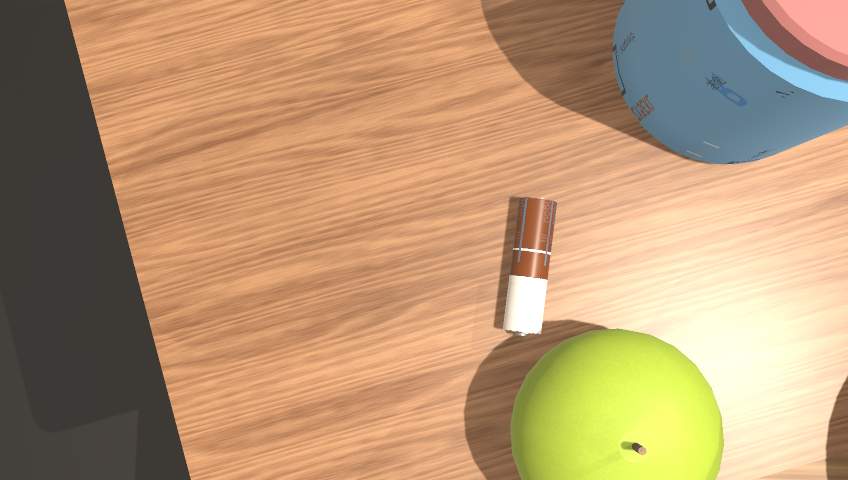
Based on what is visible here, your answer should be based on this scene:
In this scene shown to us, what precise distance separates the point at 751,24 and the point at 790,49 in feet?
0.043

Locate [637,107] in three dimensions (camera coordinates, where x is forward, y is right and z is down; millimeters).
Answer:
(396, 79, -49)

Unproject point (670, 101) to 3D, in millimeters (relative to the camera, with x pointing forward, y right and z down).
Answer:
(360, 83, -46)

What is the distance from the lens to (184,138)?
410 mm

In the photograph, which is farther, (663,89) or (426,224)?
(426,224)

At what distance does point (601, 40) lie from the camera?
0.414 metres

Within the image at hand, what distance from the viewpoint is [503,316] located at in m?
0.408

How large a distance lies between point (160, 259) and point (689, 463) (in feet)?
0.675

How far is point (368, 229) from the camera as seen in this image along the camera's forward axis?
40.9 centimetres

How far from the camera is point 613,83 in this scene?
1.356 ft

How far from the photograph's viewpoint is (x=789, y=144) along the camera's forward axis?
359mm

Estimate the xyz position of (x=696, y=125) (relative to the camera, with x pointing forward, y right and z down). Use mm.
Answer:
(361, 92, -38)

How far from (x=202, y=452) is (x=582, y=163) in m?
0.181

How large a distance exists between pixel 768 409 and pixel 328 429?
0.547ft

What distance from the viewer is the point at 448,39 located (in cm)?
41.3

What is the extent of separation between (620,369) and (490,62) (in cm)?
13.4

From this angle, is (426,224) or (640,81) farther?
(426,224)

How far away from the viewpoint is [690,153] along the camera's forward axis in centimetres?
39.9

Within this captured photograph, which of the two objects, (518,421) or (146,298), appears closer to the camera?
(518,421)

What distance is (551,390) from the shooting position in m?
0.352

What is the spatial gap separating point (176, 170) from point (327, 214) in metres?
0.060
